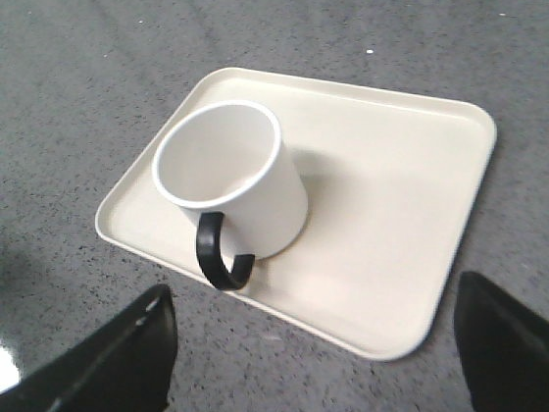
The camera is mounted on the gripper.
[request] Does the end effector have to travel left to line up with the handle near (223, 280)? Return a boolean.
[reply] True
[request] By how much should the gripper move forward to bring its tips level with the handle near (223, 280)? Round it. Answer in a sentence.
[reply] Projected onto the approach axis, the distance from the fingertips to the handle near (223, 280) comes to 17 centimetres.
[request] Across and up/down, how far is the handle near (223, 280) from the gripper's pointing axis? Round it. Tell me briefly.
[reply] You'd move 6 centimetres left and 10 centimetres down.
